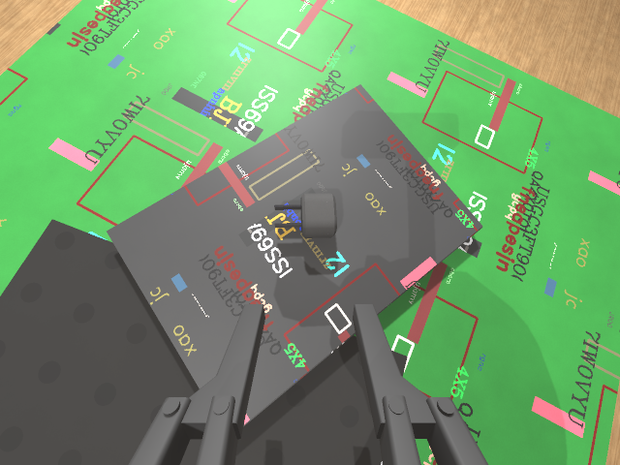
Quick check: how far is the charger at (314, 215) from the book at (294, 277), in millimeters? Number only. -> 46
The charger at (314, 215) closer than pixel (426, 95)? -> Yes.
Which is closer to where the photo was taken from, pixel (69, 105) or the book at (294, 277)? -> book at (294, 277)
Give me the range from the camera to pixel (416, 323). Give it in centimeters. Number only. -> 17.7
